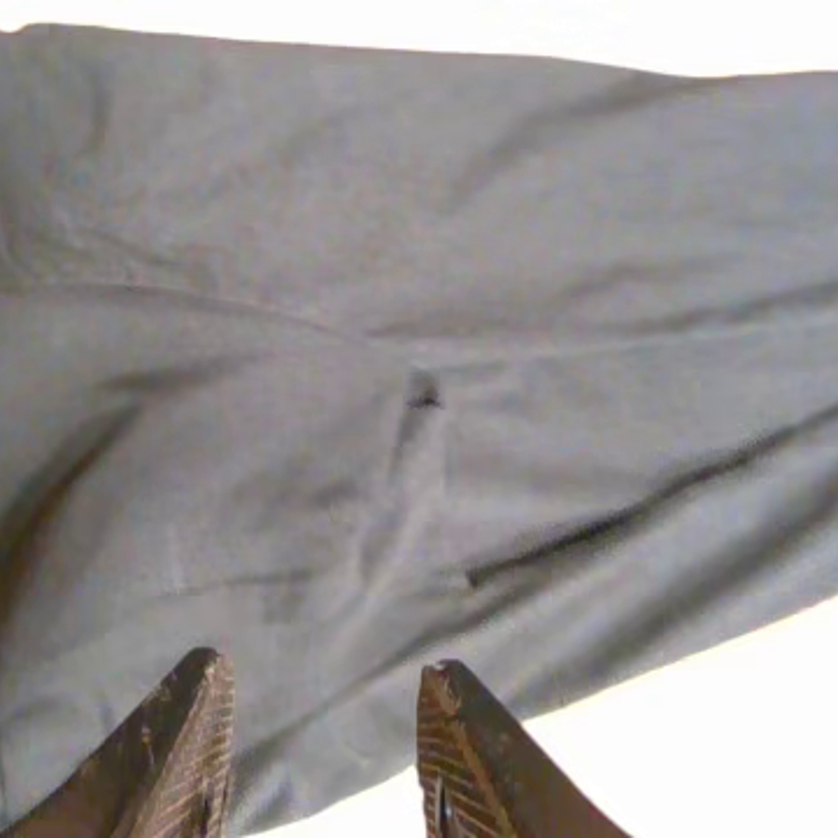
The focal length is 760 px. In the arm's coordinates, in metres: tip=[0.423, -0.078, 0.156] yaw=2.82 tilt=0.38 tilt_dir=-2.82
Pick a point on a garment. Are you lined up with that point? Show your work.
Garment: pixel (352, 364)
Going straight down, the gripper lands at: (173, 412)
Offset right in the picture ≈ 0.062 m
Offset up in the picture ≈ 0.014 m
Picture right, in the arm's axes = (cos(yaw), sin(yaw)) = (cos(2.82), sin(2.82)) = (-0.949, 0.316)
Picture up, in the arm's axes = (-sin(yaw), cos(yaw)) = (-0.316, -0.949)
Move = offset right × picture right + offset up × picture up = 0.062 × (-0.949, 0.316) + 0.014 × (-0.316, -0.949) = (-0.063, 0.006) m
Target = tip + move = (0.423, -0.078) + (-0.063, 0.006) = (0.360, -0.072) m
Length of the move = √((-0.063)² + 0.006²) = 0.063 m
Lined up (within 0.02 m)? 0.063 ≥ 0.02, so no
